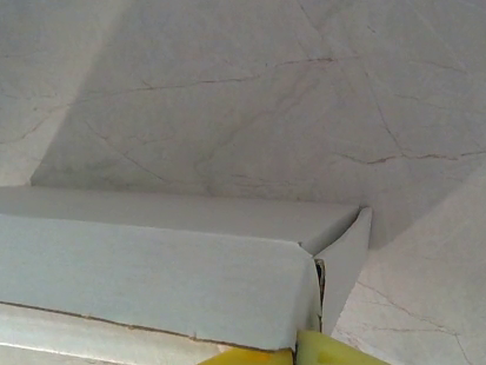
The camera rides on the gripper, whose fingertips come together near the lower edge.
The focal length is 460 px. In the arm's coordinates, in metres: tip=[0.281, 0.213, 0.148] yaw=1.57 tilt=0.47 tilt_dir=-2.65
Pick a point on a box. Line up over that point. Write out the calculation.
Box: pixel (148, 280)
Where the gripper would land: (352, 250)
Offset right in the image ≈ -0.037 m
Offset up in the image ≈ 0.011 m, after correcting for the viewing angle (in raw pixels, the point is below the landing spot)
Image right, in the arm's axes = (cos(yaw), sin(yaw)) = (cos(1.57), sin(1.57)) = (0.001, 1.000)
Image up, in the arm's axes = (-sin(yaw), cos(yaw)) = (-1.000, 0.001)
Move = offset right × image right + offset up × image up = -0.037 × (0.001, 1.000) + 0.011 × (-1.000, 0.001) = (-0.011, -0.037) m
Goal = tip + move = (0.281, 0.213) + (-0.011, -0.037) = (0.270, 0.176) m
Length of the move = √((-0.011)² + (-0.037)²) = 0.039 m
Lined up before moving (within 0.02 m)? 0.039 ≥ 0.02, so no
